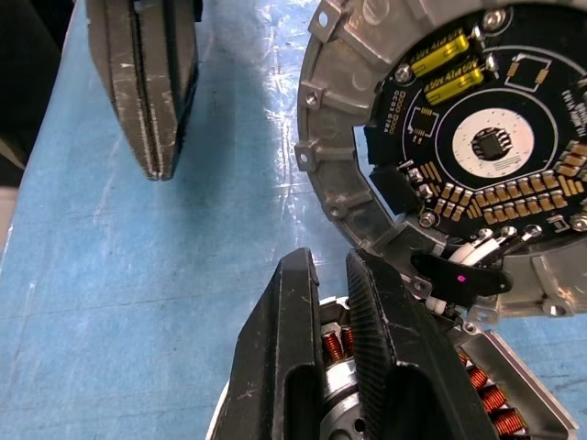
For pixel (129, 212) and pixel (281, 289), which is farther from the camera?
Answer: pixel (129, 212)
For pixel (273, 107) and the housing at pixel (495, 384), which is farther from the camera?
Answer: pixel (273, 107)
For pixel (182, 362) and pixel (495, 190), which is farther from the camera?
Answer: pixel (182, 362)
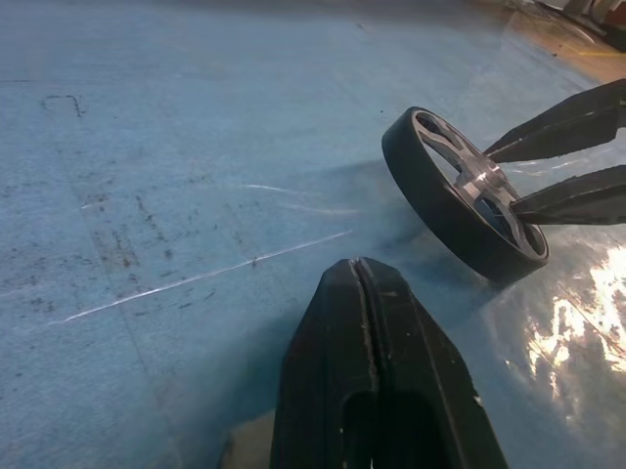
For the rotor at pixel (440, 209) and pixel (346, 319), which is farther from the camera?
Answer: the rotor at pixel (440, 209)
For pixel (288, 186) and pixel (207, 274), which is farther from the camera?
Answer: pixel (288, 186)
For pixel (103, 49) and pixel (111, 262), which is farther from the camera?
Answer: pixel (103, 49)
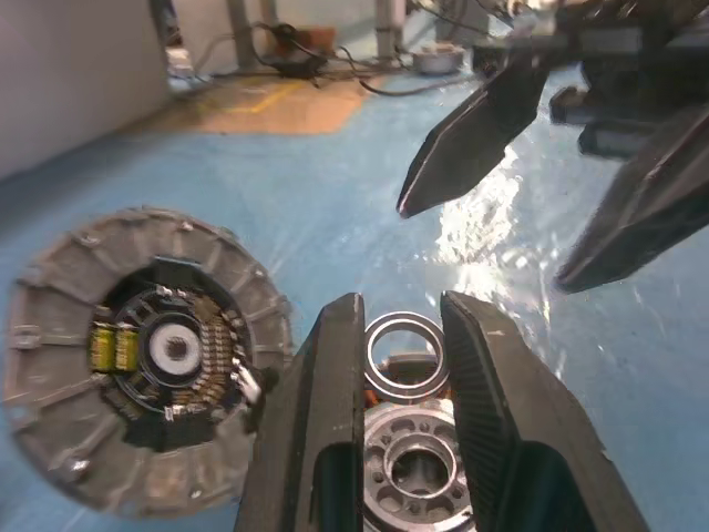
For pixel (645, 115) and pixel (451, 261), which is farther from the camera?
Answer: pixel (451, 261)
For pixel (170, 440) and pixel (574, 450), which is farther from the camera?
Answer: pixel (170, 440)
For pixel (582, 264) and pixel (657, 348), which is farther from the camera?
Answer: pixel (657, 348)
